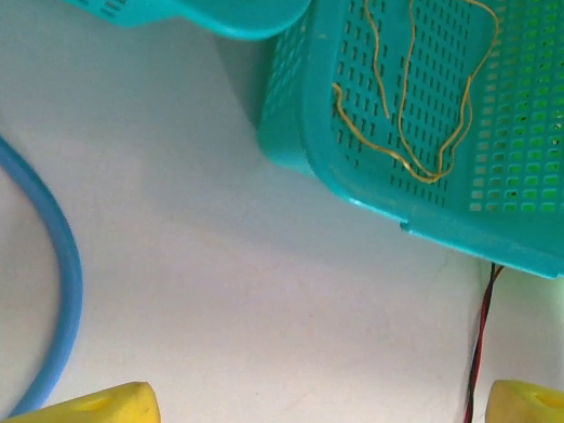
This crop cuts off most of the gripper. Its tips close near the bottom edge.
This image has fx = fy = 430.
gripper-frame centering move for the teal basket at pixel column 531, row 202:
16 cm right / 4 cm down
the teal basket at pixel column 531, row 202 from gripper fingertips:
29 cm
